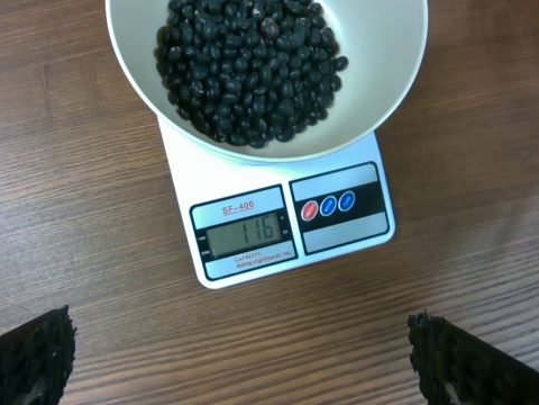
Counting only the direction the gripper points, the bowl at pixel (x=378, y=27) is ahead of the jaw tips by 18.2 centimetres.
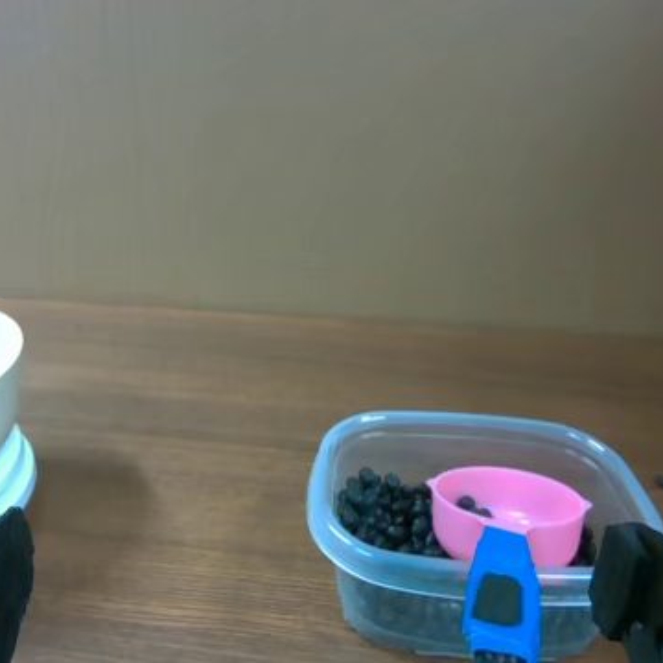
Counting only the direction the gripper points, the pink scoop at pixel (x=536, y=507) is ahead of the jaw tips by 18.0 centimetres.
